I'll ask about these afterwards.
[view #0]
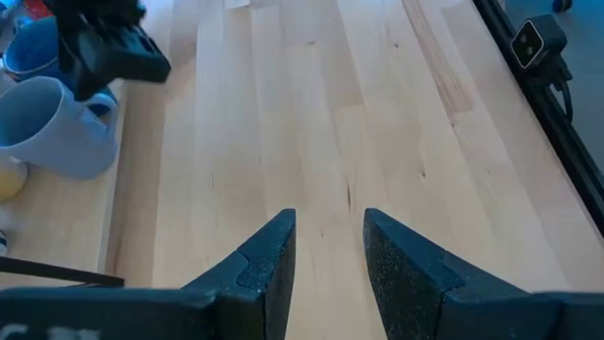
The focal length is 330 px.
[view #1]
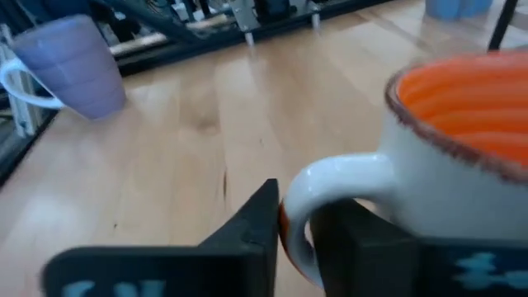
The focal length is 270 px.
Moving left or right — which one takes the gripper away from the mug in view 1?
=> Right
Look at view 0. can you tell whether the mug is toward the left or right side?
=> Left
